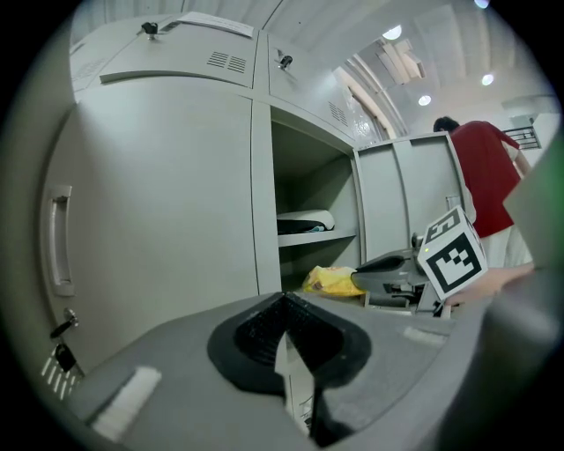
Operator: Range to the packet in cm? Return JSON.
Robot: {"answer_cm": 20.1}
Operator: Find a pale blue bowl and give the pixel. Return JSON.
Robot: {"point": null}
